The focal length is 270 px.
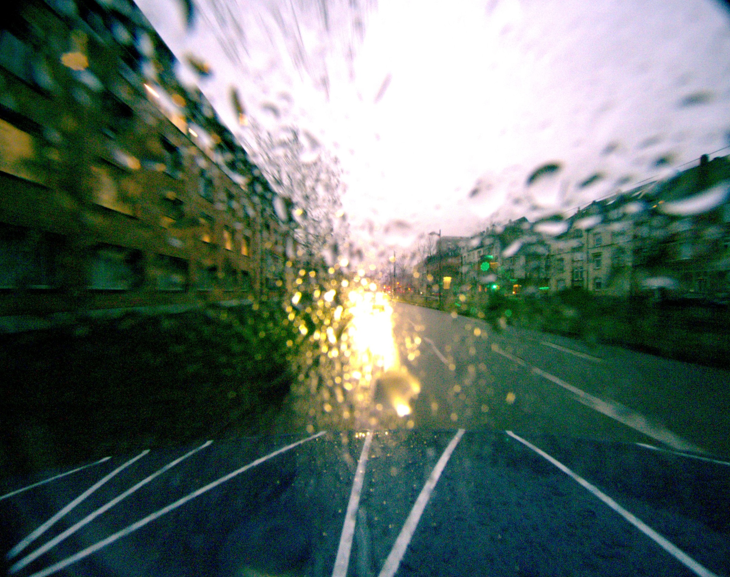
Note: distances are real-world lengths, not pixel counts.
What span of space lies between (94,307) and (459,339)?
558 inches

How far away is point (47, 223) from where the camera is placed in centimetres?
956

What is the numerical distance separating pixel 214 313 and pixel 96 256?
272 inches

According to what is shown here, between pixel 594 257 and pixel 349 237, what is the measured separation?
47.9 m

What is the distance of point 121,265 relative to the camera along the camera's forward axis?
13.0 metres

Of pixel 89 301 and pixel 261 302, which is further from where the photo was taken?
pixel 261 302

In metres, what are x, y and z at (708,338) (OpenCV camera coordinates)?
(8.46, 1.22, 6.35)

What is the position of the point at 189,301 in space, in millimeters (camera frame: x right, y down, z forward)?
(-11151, 867, 17485)

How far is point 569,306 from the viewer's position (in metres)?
18.9

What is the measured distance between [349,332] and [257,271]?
22145 millimetres

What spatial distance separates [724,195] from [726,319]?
31124mm

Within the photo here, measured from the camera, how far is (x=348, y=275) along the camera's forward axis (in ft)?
173

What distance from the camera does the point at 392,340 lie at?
8428mm

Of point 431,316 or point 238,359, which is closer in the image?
point 238,359

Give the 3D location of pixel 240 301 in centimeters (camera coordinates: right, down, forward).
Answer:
(-1149, 129, 2535)

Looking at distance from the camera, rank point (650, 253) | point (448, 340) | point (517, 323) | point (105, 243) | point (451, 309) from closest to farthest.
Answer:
point (448, 340), point (517, 323), point (105, 243), point (451, 309), point (650, 253)

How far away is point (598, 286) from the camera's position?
140 ft

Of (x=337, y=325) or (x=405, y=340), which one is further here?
(x=337, y=325)

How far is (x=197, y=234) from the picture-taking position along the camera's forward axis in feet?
60.8

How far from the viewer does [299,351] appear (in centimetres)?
688

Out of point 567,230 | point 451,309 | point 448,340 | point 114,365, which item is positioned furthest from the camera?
point 567,230

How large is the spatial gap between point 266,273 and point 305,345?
1107 inches

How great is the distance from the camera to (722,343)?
5.65 meters
